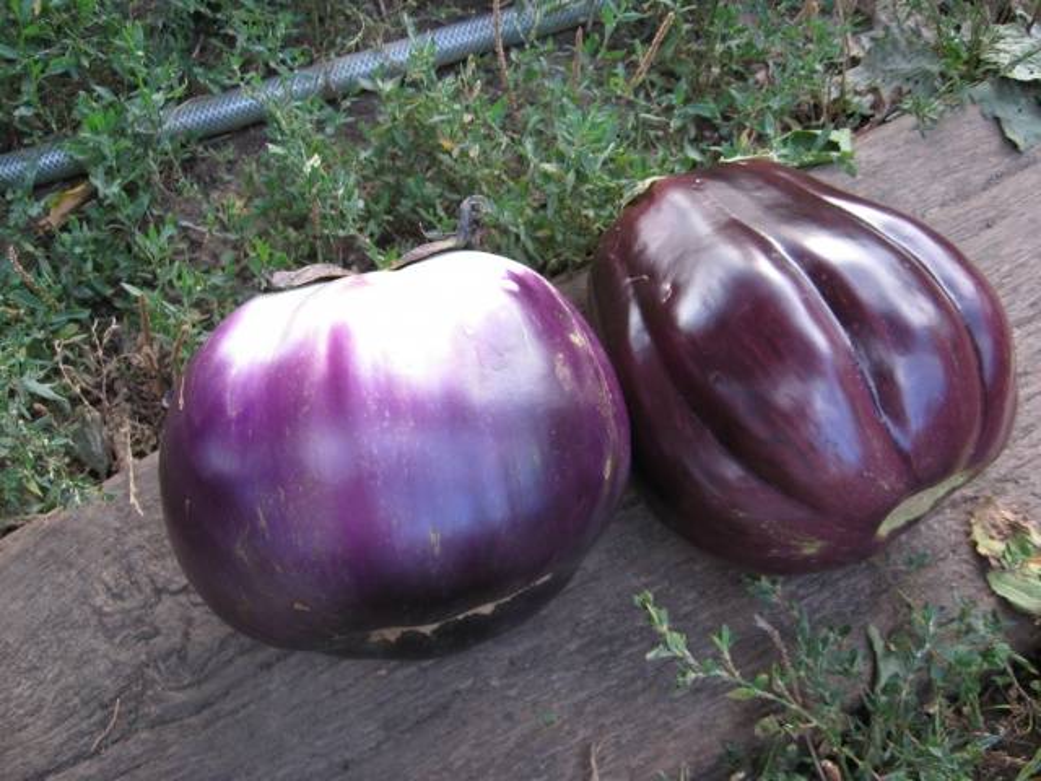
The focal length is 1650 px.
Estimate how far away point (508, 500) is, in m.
0.481
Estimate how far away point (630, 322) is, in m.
0.553
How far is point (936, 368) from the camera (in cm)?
51.5
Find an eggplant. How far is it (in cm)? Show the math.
Position in the image: (394, 458)
Opposite edges: (166, 526), (618, 386)
Size in the image = √((618 - 166)² + (526 - 386)²) = 473 px
Real size ≈ 14.0 cm
Distance from the camera = focal length · real size / size in the image = 1650 · 14.0 / 473 = 48.8 cm
